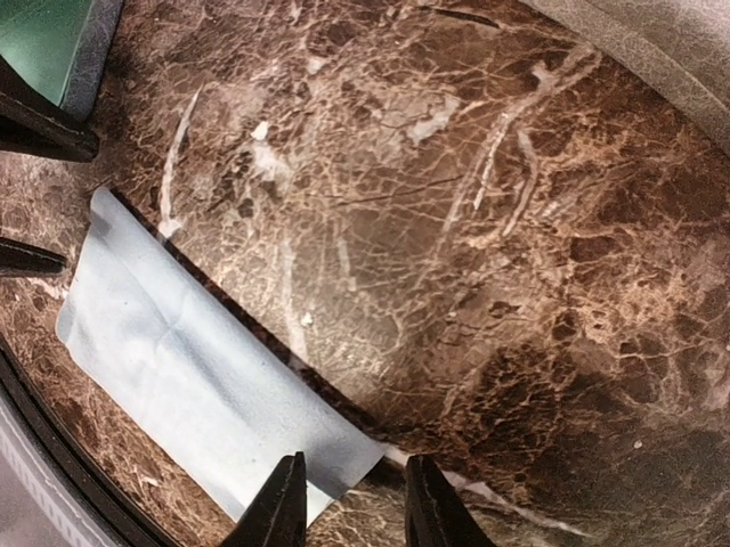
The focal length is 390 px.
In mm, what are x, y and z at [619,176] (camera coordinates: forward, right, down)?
(77, 63, -24)

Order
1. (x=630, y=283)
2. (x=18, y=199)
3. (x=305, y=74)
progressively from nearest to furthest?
(x=630, y=283) → (x=305, y=74) → (x=18, y=199)

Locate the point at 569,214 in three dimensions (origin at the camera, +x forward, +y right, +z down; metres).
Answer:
(0.082, 0.051, -0.014)

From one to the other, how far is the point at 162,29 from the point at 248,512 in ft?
0.516

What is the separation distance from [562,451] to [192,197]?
0.131 meters

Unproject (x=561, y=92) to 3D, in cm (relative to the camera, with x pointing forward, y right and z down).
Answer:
(7.9, 5.0, -4.4)

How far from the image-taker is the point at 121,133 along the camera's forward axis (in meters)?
0.125

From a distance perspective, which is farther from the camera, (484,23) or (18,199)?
(18,199)

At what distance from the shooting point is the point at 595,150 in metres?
0.078

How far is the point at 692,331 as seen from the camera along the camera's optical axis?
0.073 metres

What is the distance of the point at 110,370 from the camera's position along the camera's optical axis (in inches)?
5.42

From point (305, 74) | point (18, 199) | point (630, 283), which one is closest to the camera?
point (630, 283)

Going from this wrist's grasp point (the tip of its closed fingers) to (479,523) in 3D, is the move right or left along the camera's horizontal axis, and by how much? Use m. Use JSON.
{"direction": "right", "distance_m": 0.036}

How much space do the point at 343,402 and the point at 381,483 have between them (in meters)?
0.028

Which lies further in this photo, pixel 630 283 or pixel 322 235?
pixel 322 235

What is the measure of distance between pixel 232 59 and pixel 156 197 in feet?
0.172

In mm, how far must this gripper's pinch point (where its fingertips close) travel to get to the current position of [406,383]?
27

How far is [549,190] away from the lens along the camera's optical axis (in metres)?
0.083

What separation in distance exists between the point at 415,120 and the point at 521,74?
30 millimetres

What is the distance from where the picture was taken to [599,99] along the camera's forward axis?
76 millimetres

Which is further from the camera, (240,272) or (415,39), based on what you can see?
(240,272)

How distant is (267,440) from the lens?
113mm

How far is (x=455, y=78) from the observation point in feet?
0.285

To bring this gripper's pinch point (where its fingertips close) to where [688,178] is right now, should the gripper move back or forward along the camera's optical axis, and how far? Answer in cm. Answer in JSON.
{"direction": "back", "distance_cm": 2.3}

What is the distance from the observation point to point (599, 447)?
0.083m

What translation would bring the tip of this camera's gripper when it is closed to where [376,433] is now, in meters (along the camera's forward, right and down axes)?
(0.009, 0.006, -0.008)
